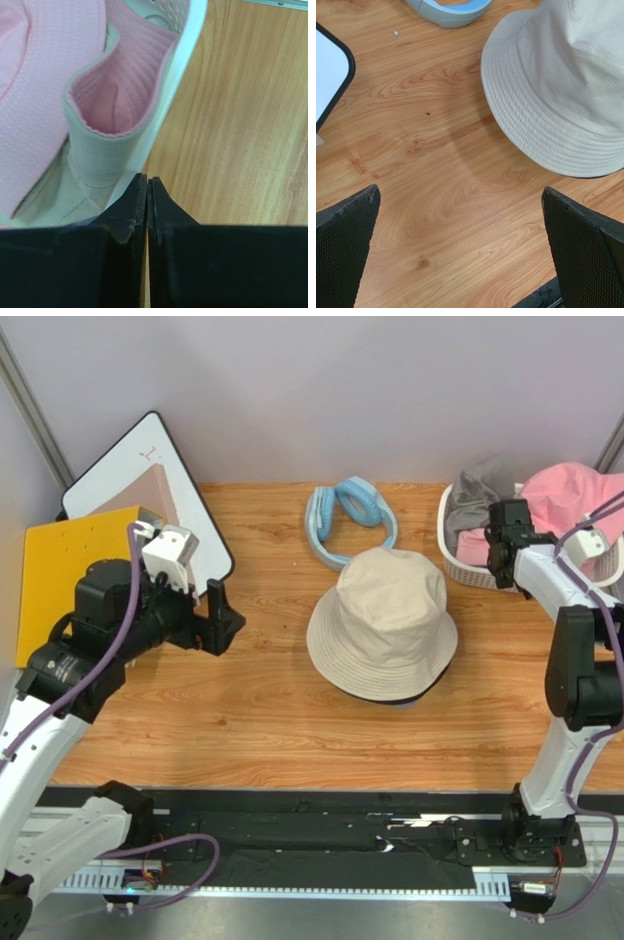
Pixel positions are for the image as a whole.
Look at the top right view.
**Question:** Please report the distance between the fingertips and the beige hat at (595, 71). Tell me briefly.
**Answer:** I'd put it at 190 mm.

